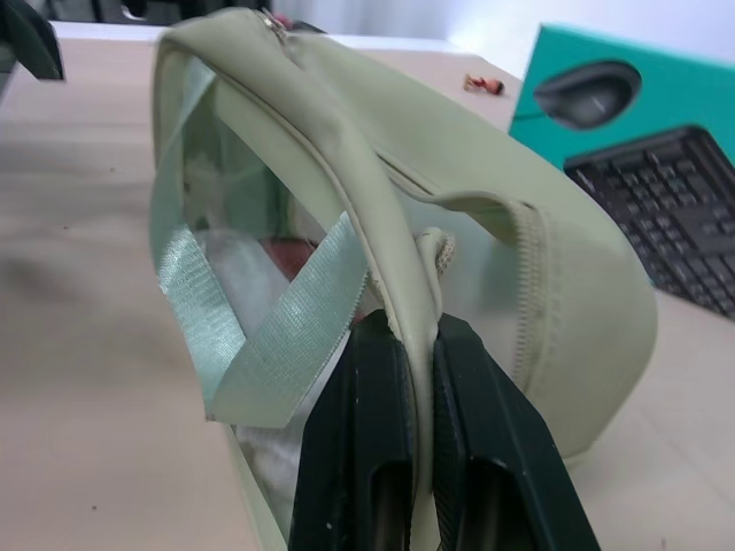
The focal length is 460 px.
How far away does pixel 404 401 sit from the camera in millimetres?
65

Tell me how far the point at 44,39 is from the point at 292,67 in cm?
14.3

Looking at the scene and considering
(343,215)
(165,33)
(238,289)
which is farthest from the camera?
(238,289)

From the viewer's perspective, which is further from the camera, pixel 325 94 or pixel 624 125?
pixel 624 125

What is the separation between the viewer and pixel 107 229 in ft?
1.048

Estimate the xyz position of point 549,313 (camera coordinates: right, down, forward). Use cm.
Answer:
(3.8, 0.8, 9.3)

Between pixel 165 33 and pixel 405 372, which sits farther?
pixel 165 33

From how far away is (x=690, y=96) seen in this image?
284 millimetres

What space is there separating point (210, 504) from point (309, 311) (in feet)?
0.444

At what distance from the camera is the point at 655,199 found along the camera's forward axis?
0.319 m

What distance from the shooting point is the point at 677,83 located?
11.22 inches

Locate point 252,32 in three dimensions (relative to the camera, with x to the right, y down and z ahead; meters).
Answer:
(-0.035, -0.077, 0.144)

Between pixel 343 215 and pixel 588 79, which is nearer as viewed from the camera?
pixel 343 215

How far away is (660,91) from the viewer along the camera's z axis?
29.1 centimetres

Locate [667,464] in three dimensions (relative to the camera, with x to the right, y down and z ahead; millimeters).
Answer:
(158, 99, 232)

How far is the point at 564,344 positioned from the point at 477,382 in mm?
38

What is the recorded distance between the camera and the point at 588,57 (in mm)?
306

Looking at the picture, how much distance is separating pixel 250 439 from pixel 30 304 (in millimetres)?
172

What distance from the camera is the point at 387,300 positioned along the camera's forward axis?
0.082 meters

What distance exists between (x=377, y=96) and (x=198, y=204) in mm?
97

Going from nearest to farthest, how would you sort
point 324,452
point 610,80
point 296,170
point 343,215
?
point 324,452 < point 343,215 < point 296,170 < point 610,80

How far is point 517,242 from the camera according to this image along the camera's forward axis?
0.095 meters

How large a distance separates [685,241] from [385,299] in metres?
0.327
